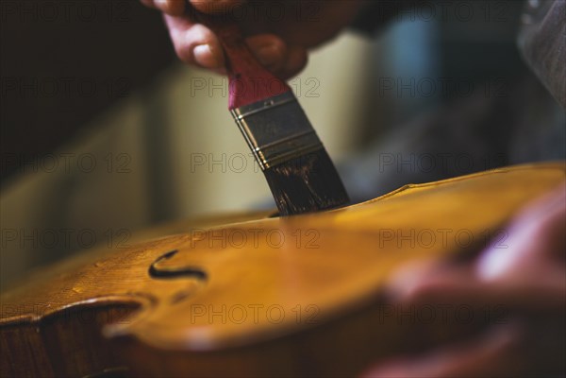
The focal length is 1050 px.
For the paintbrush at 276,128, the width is 35 millimetres.
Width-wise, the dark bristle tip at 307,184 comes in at 40 millimetres.
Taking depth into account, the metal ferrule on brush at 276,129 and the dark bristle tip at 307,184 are 37 millimetres apart.
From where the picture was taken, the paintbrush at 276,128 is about 585 millimetres away.
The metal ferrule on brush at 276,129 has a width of 44 millimetres.
